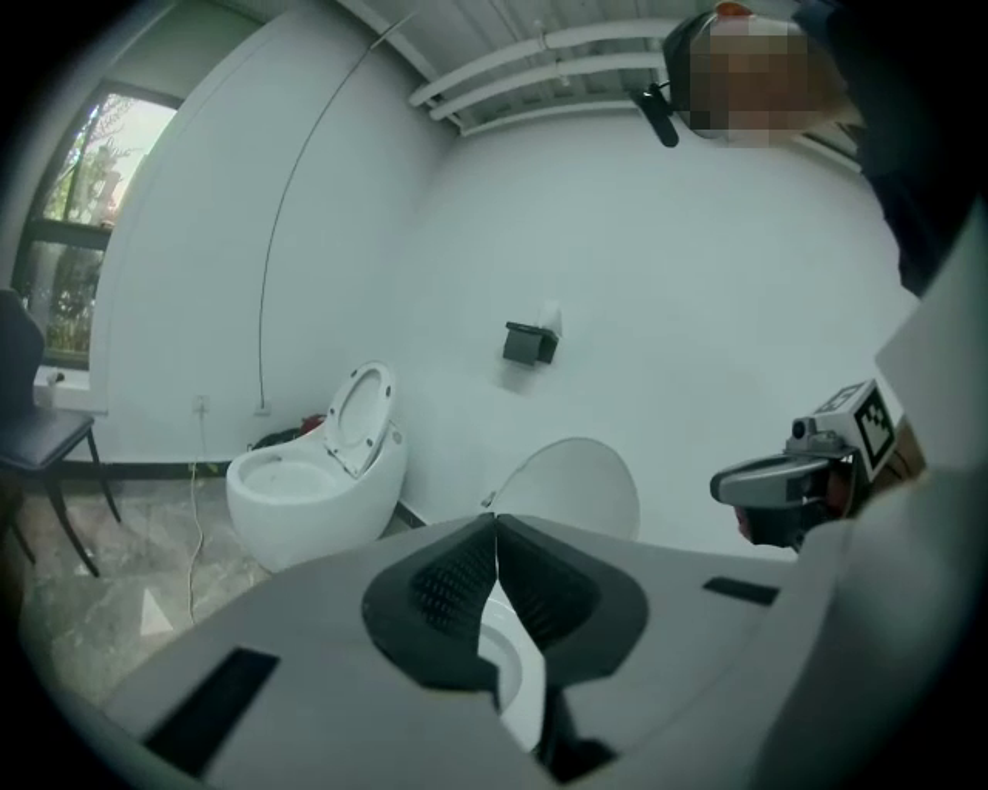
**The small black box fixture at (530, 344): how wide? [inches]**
Probably around 7.1 in.

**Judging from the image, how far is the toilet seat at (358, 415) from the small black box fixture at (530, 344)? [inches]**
Roughly 28.3 in in a straight line.

